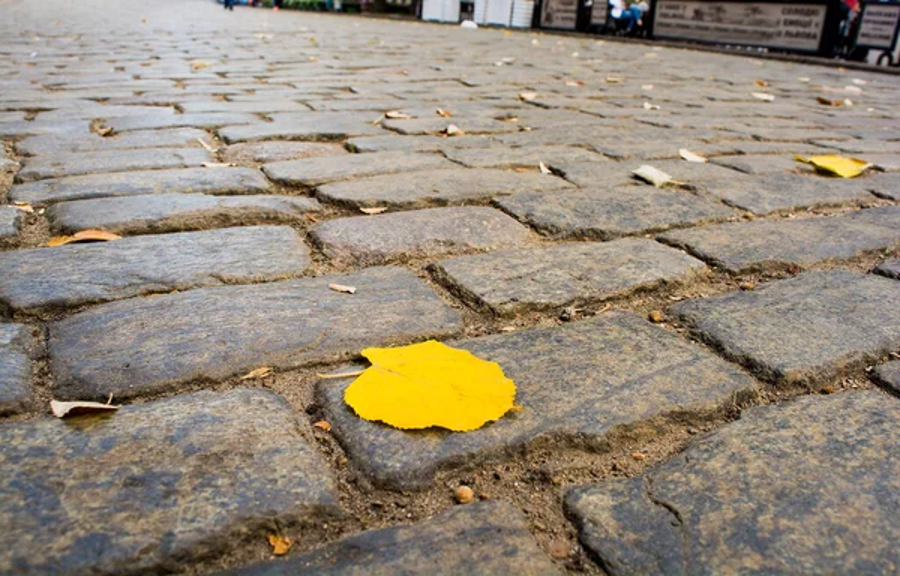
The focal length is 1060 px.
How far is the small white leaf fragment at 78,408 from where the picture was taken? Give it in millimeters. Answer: 457 millimeters
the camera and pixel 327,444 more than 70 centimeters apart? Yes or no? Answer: no
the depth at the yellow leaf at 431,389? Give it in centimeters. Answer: 47.8 centimeters
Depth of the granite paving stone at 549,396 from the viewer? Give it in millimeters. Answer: 487 millimeters
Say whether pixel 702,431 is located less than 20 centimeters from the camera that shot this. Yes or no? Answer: no
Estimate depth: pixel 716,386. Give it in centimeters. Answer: 50.3 centimeters
